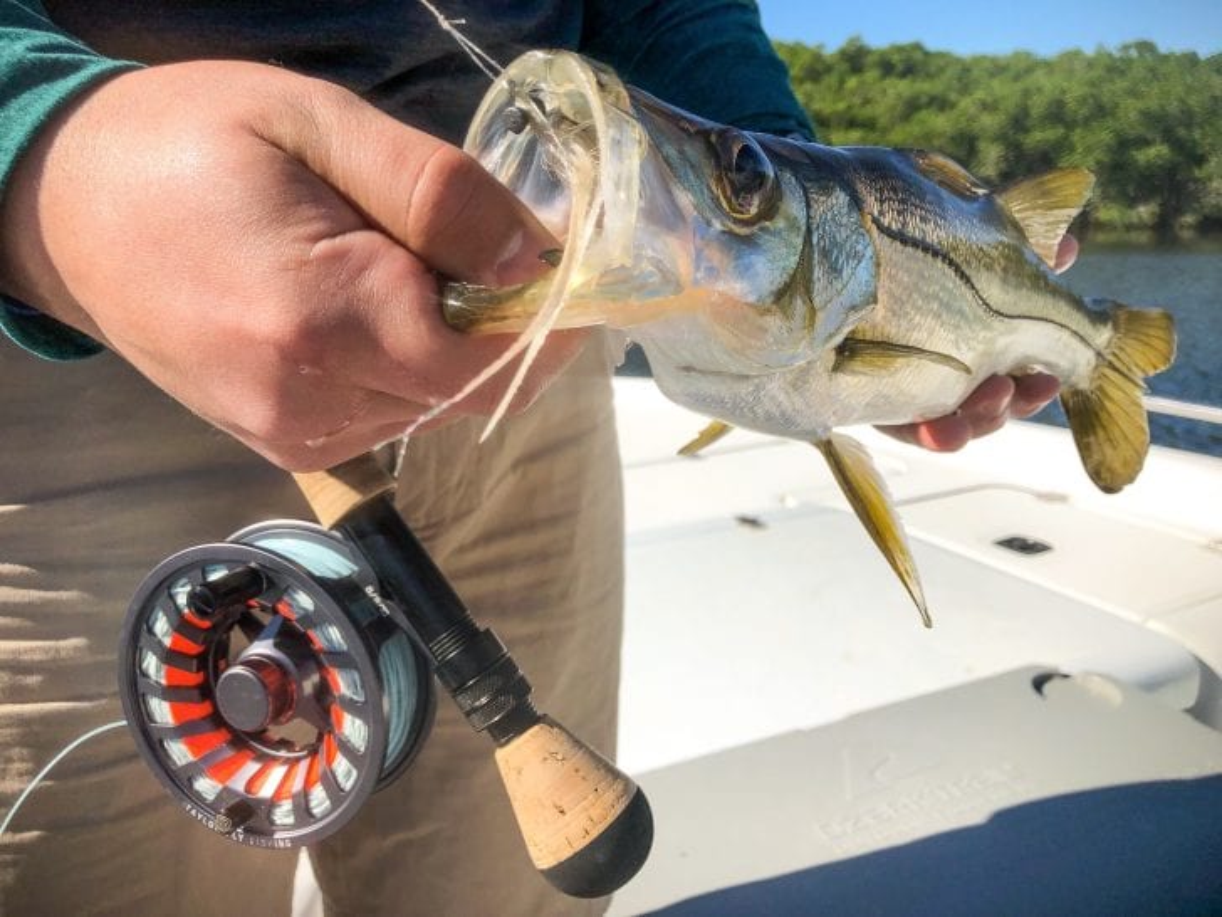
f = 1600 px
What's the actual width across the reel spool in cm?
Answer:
~10.6 centimetres
